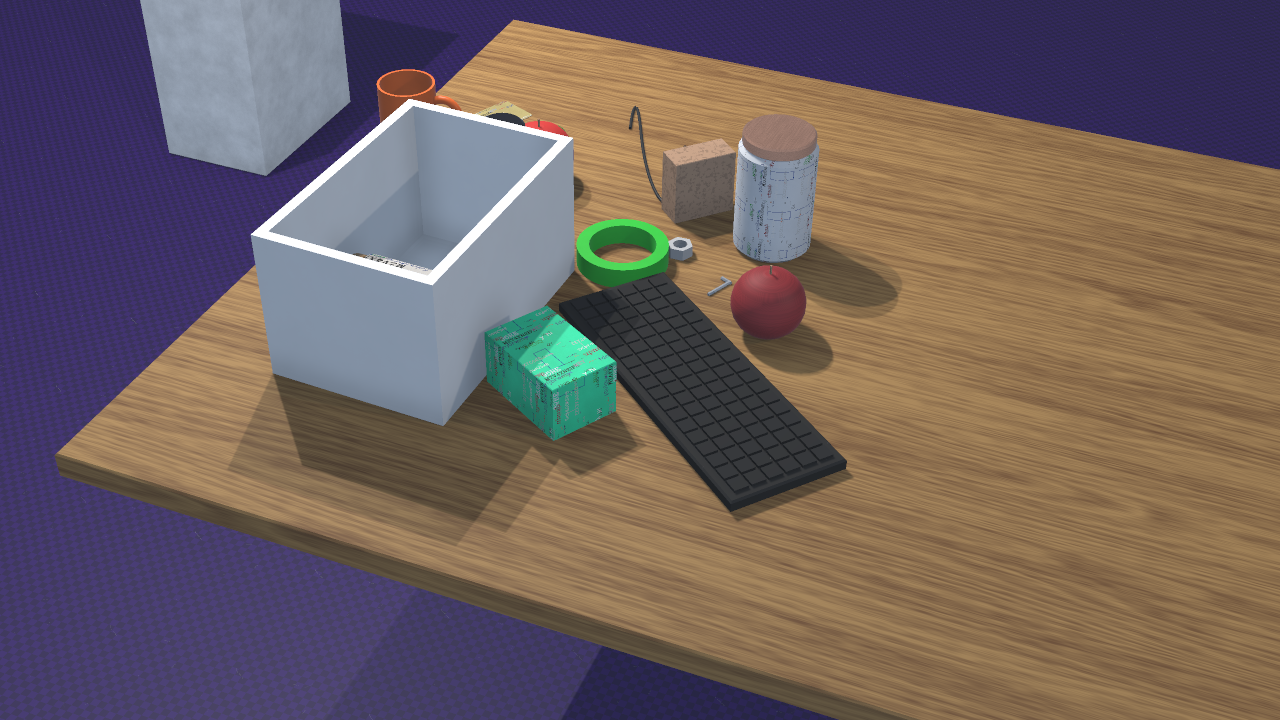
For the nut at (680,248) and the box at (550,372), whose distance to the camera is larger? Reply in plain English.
Comparing how far the nut at (680,248) and the box at (550,372) are from the camera, the farther is the nut.
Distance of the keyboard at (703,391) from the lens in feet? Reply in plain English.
The camera depth at the keyboard at (703,391) is 5.2 ft.
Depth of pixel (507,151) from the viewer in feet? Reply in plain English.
Looking through the camera, pixel (507,151) is about 5.6 ft away.
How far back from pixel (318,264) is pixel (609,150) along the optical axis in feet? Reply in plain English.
With pixel (318,264) set to zero depth, pixel (609,150) sits at 1.6 ft.
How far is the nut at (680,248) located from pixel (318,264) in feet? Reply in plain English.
distance from the nut at (680,248) to pixel (318,264) is roughly 1.5 ft
